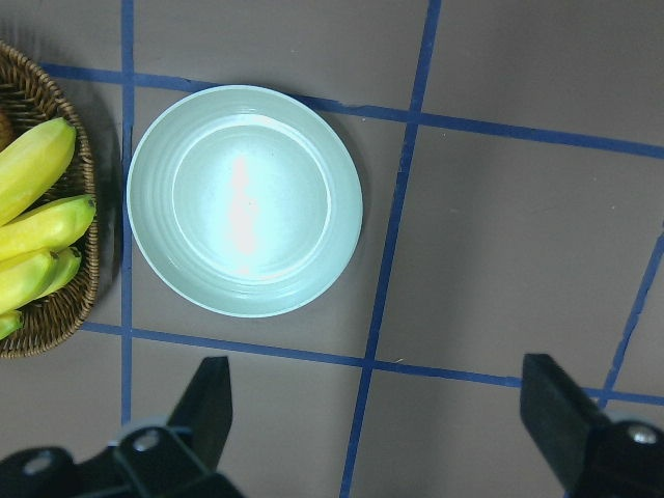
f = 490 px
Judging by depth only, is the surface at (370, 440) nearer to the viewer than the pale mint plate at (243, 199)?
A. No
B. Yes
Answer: A
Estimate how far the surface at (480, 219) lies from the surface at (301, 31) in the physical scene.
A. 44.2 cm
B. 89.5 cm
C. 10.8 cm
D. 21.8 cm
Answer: D
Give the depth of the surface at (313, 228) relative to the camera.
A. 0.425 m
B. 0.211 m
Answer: A
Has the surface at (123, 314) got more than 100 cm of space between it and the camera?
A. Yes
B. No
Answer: B
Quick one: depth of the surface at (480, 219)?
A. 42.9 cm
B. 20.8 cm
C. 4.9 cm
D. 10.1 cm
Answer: A
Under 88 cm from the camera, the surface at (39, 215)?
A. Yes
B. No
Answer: A
